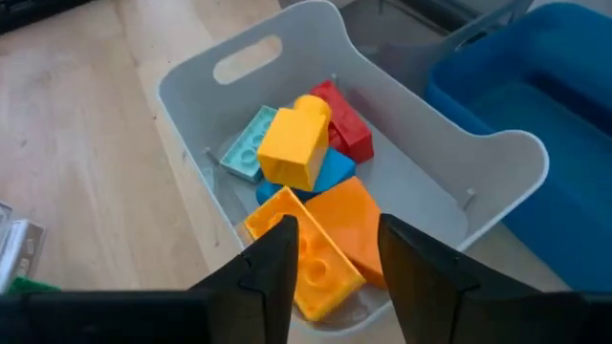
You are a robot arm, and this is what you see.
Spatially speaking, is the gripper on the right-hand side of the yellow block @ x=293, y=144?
yes
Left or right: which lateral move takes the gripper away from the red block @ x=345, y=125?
left
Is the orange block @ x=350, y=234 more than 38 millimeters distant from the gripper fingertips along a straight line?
yes
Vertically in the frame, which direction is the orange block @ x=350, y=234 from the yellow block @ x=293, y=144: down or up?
down
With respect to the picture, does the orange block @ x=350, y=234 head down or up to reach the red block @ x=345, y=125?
up
